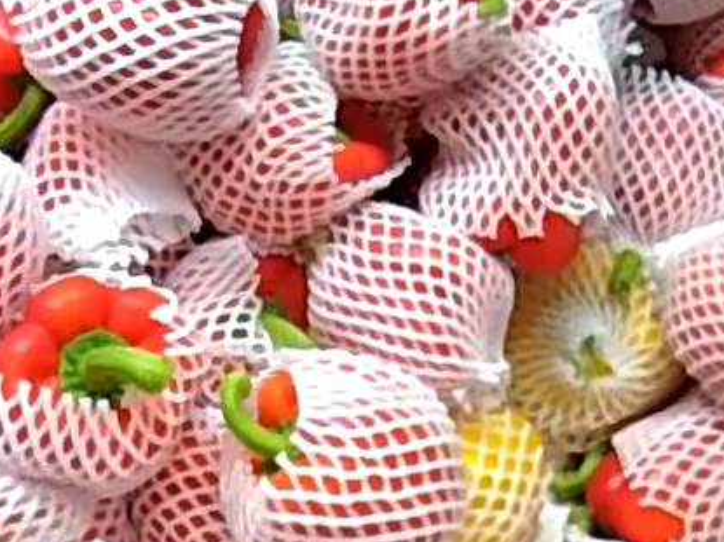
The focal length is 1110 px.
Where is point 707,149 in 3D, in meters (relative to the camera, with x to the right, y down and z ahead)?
(0.190, -0.067, 0.605)

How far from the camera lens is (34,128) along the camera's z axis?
0.565 meters

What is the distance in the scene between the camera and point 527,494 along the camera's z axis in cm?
54.5

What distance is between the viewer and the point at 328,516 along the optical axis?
453 mm

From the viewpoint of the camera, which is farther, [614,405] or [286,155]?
[614,405]

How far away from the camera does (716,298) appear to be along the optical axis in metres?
0.546

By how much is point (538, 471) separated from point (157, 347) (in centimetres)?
19.8

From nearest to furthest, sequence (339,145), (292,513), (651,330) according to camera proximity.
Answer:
(292,513) → (339,145) → (651,330)

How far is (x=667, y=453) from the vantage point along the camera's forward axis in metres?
0.561

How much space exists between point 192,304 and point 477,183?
0.149 metres

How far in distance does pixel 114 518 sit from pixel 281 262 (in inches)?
5.79

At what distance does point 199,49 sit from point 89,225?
106mm

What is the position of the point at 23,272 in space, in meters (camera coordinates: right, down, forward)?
(-0.146, 0.001, 0.485)

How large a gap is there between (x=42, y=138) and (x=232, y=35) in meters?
0.132

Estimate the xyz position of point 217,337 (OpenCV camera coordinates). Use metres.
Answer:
(-0.069, 0.032, 0.538)

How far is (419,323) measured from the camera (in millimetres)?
511

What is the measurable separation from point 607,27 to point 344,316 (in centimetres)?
21.3

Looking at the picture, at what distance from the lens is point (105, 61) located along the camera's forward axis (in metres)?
0.476

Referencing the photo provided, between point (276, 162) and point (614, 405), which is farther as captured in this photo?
point (614, 405)

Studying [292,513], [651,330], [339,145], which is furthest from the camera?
[651,330]

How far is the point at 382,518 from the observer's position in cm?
45.9

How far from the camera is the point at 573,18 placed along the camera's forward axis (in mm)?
569

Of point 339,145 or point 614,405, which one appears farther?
point 614,405
